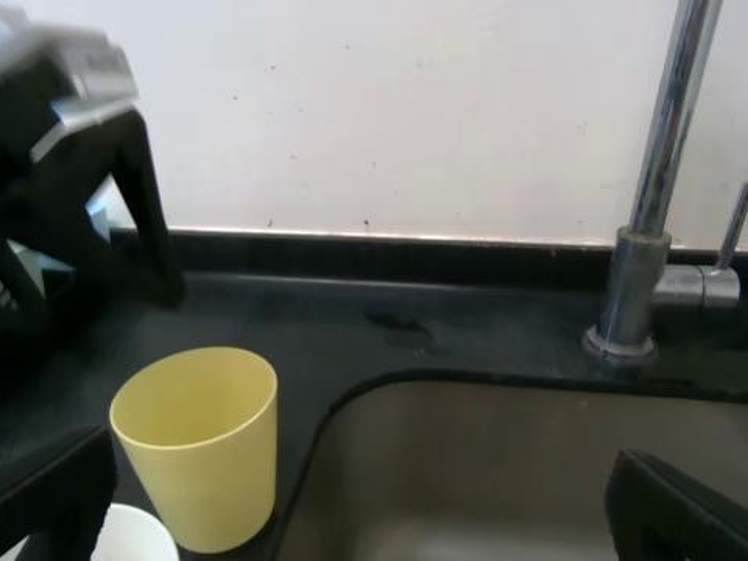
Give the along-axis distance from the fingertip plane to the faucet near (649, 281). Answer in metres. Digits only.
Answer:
0.26
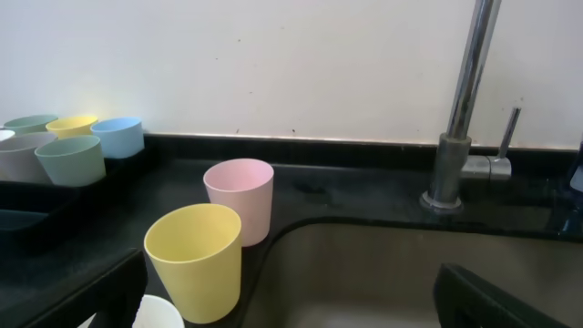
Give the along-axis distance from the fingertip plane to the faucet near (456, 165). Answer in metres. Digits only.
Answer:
0.25
